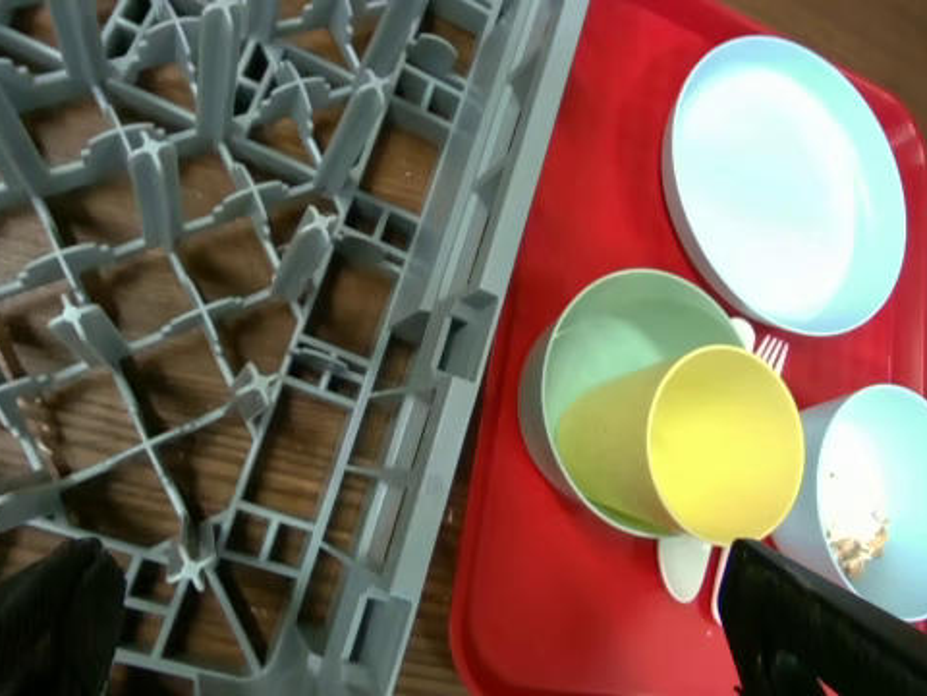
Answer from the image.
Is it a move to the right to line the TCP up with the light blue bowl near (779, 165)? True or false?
True.

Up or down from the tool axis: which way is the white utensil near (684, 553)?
Down.

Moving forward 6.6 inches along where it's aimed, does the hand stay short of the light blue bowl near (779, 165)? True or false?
True.

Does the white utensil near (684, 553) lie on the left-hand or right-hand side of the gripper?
Right.

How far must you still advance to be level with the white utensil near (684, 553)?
Approximately 16.6 centimeters.

